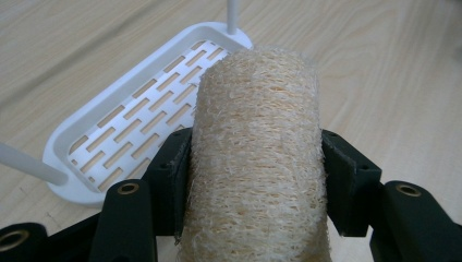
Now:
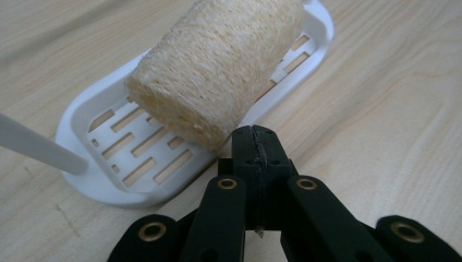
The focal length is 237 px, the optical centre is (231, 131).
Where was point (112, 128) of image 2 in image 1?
[87, 149]
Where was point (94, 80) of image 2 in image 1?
[70, 114]
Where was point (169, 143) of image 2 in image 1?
[132, 155]
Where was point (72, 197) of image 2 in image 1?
[59, 205]
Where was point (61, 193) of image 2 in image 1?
[50, 204]
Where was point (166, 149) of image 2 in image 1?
[130, 159]
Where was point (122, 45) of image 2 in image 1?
[91, 83]
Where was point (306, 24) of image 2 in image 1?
[235, 49]
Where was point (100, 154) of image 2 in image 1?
[79, 170]
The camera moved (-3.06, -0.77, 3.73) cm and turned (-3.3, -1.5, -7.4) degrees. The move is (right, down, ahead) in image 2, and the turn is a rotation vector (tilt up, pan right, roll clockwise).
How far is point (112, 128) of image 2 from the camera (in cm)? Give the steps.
Match in image 1: (87, 149)
Lens distortion: small
Corrected for the turn = (87, 149) rotated by (3.3, 1.5, 7.4) degrees = (95, 117)
Shift in x = 95 - 112 = -17 px
Pixels from centre = 95 - 231 = -136 px
Depth = (focal length * move right - pixels from centre * move ahead) / shift = (237 * (-3.06) - (-136) * 3.73) / (-17) = (-725.22 - (-507.28)) / (-17) = -217.94 / (-17) = 12.8 cm
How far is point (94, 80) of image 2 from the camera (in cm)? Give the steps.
Match in image 1: (70, 114)
Lens distortion: small
Corrected for the turn = (70, 114) rotated by (3.3, 1.5, 7.4) degrees = (82, 81)
Shift in x = 82 - 94 = -12 px
Pixels from centre = 82 - 231 = -149 px
Depth = (focal length * move right - pixels from centre * move ahead) / shift = (237 * (-3.06) - (-149) * 3.73) / (-12) = (-725.22 - (-555.77)) / (-12) = -169.45 / (-12) = 14.1 cm
